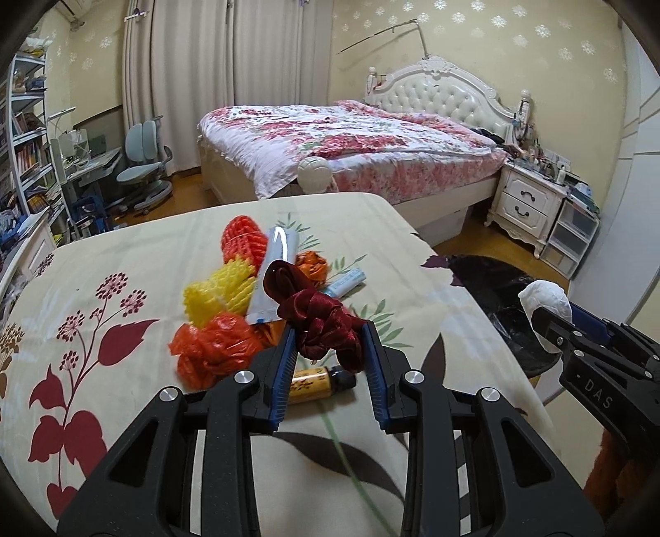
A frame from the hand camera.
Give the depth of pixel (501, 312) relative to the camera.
Approximately 0.44m
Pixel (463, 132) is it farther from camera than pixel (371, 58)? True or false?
False
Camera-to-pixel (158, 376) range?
Approximately 0.17m
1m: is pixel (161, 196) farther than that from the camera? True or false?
True
